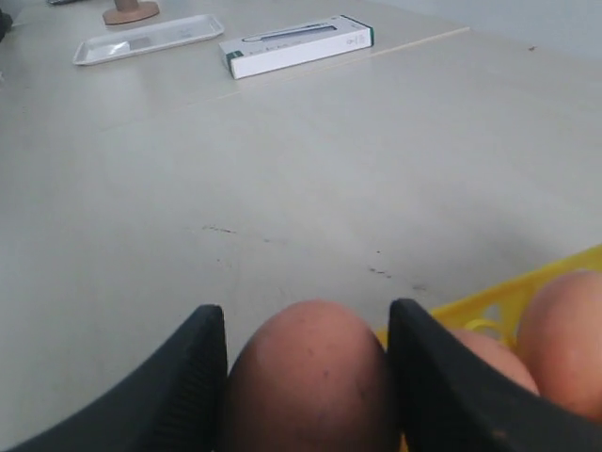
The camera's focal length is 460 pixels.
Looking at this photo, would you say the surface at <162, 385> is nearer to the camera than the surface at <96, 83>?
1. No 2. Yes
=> 2.
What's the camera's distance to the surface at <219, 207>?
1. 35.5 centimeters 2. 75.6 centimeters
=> 1.
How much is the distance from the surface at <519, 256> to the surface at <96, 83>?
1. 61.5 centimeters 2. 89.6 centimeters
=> 1.
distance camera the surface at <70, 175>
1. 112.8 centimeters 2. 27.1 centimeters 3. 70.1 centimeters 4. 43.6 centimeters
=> 4.
